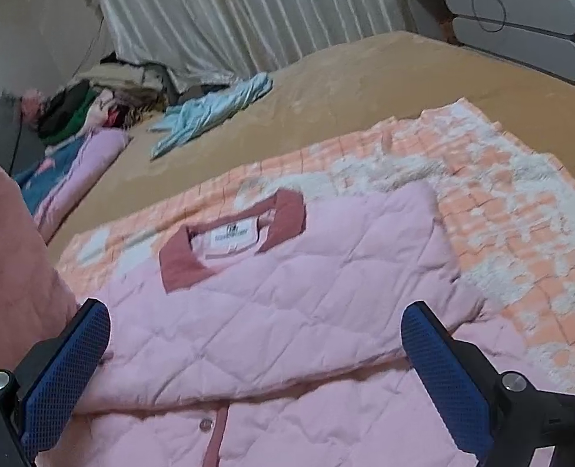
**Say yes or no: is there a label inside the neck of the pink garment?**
yes, there is

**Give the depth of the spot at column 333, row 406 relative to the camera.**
around 270 mm

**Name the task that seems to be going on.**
folding a shirt

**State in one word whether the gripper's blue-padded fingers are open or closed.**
open

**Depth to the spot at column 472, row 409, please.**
around 68 mm

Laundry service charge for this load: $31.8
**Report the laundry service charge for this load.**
$31.8

